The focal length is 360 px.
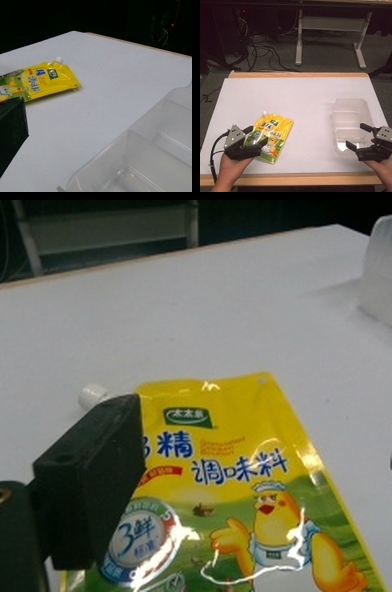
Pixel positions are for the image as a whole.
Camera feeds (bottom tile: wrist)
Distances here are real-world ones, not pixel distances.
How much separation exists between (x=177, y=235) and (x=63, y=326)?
5.185 feet

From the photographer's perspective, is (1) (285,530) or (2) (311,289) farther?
(2) (311,289)

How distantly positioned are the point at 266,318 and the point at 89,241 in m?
1.51

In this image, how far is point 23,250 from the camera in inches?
62.16

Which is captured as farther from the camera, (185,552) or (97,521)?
(185,552)

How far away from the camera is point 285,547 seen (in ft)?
0.59

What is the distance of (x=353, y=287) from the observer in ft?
1.44

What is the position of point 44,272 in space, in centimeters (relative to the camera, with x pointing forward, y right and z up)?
(165.5, -66.5, 54.9)

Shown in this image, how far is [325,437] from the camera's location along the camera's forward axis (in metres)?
0.25

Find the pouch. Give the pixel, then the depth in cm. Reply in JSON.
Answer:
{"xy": [233, 486], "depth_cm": 20.4}

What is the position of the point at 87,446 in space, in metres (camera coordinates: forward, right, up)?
(0.071, -0.021, -0.010)

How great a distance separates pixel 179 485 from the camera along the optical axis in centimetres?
19.9

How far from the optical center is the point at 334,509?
195 mm

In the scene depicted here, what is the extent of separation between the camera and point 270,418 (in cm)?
24.9

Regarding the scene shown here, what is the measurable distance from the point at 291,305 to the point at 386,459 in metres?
0.22

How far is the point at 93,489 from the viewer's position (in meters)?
0.07

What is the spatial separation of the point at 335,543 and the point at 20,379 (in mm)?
263

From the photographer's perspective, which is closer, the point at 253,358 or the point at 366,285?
the point at 253,358
